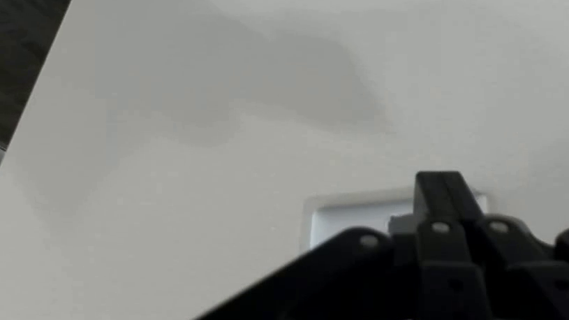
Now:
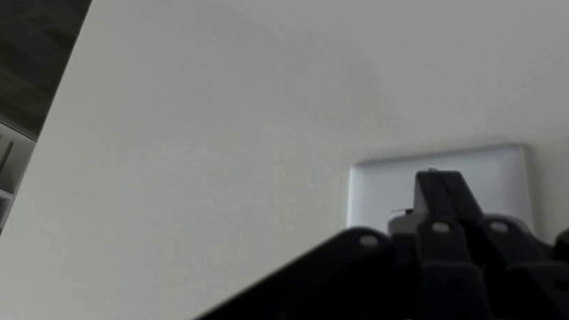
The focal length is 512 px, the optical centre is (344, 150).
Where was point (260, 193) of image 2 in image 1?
[221, 236]
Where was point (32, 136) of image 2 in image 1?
[4, 147]
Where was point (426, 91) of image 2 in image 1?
[391, 135]
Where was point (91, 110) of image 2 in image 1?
[53, 143]
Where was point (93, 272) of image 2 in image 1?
[47, 317]
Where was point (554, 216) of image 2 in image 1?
hidden
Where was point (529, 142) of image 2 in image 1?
[487, 186]
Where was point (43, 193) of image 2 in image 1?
[0, 230]
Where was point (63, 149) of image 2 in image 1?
[22, 183]
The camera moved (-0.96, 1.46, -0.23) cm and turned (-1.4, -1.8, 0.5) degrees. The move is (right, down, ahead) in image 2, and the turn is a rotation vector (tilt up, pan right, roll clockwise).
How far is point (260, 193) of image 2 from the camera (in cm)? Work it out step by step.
In image 1: (221, 236)
Lens distortion: small
Corrected for the turn = (221, 236) rotated by (1.4, 1.8, -0.5) degrees = (239, 224)
Parallax in y = 224 - 193 = 31 px
Pixels from centre = 224 - 150 = 74 px
Depth = (focal length * move down - pixels from centre * move ahead) / parallax = (512 * 1.46 - 74 * (-0.23)) / 31 = (747.52 - (-17.02)) / 31 = 764.54 / 31 = 24.7 cm
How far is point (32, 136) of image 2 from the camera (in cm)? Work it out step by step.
In image 1: (4, 147)
Lens distortion: small
Corrected for the turn = (4, 147) rotated by (1.4, 1.8, -0.5) degrees = (27, 138)
Parallax in x = 27 - 32 = -5 px, too small to triangulate
Depth: about 233.9 cm
